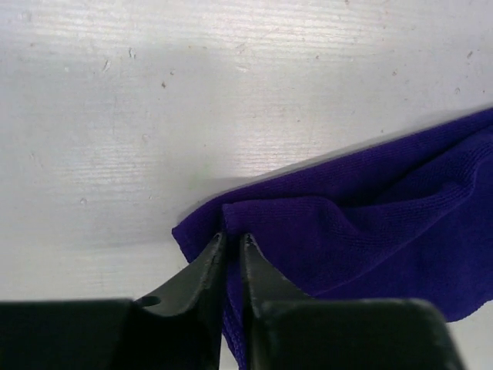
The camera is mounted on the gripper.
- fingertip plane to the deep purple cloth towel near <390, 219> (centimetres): 1.5
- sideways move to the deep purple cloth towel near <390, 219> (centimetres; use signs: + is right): 8.5
